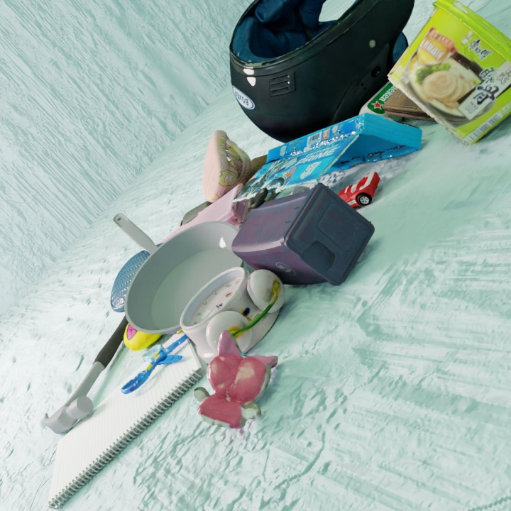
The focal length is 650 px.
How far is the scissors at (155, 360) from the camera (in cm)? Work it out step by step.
Opposite edges: (121, 387), (183, 346)
Actual size across the view ~ 9.9 cm
Apparent size = sqrt((183 - 121)**2 + (387 - 346)**2) = 74 px
Distance from the camera = focal length * actual size / apparent size = 650 * 9.9 / 74 = 87.0 cm
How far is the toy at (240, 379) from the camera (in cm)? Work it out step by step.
Opposite edges: (234, 339), (199, 414)
Actual size across the view ~ 7.9 cm
Apparent size = sqrt((234 - 199)**2 + (414 - 339)**2) = 83 px
Distance from the camera = focal length * actual size / apparent size = 650 * 7.9 / 83 = 61.9 cm
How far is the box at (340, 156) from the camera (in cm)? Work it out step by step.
Opposite edges: (239, 193), (422, 136)
Actual size across the view ~ 25.9 cm
Apparent size = sqrt((422 - 239)**2 + (193 - 136)**2) = 192 px
Distance from the camera = focal length * actual size / apparent size = 650 * 25.9 / 192 = 87.7 cm
